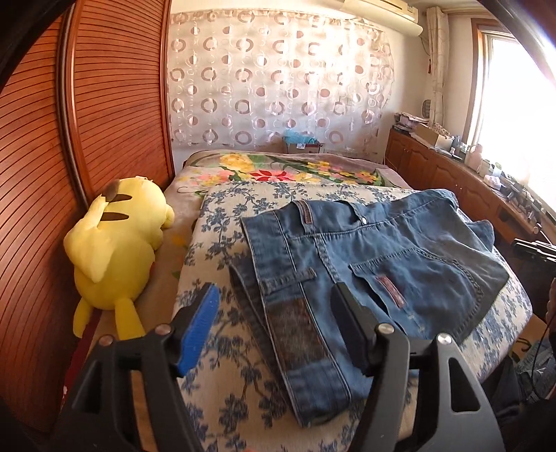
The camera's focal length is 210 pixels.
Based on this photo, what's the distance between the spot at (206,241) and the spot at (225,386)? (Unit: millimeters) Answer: 204 millimetres.
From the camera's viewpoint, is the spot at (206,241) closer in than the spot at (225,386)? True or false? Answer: False.
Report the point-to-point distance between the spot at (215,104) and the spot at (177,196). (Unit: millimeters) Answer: 1389 millimetres.
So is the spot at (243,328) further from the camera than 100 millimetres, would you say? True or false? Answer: True.
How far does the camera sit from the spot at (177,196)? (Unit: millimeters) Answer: 815 millimetres.
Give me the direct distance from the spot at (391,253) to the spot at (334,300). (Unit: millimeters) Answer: 212 millimetres.
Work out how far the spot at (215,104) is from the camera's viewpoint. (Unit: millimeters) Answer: 1706 millimetres.
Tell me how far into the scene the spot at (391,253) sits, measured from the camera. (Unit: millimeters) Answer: 270 millimetres.
